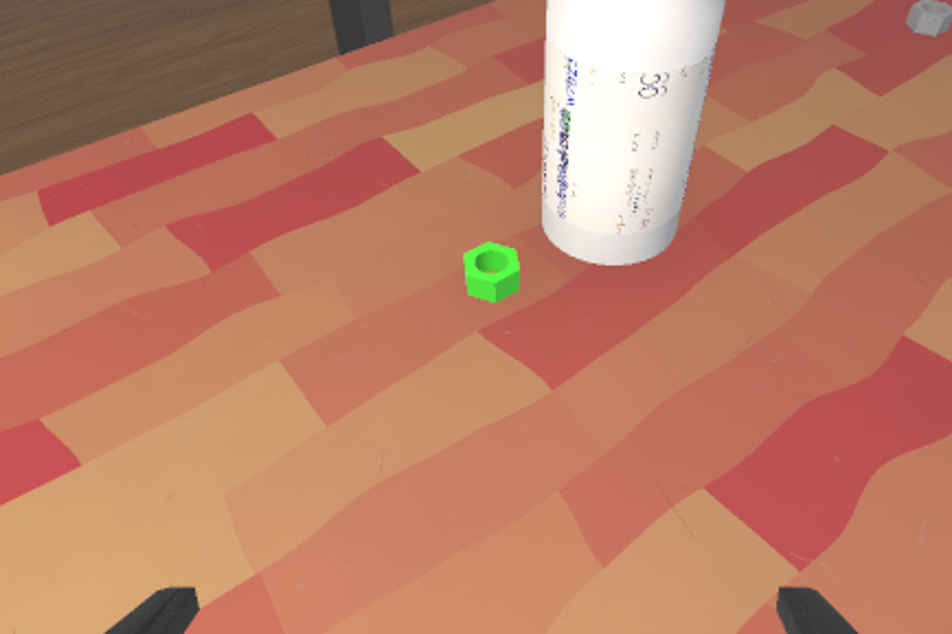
the bottle depth from viewpoint	20.5cm
the bottle side relative to gripper (left/right)	right
forward reach from the fingertips to the nut at x=492, y=262	16.7cm
the nut at x=931, y=18 forward distance from tips along the gripper's axis	33.2cm
the nut at x=931, y=18 left-right offset from the fingertips	21.7cm right
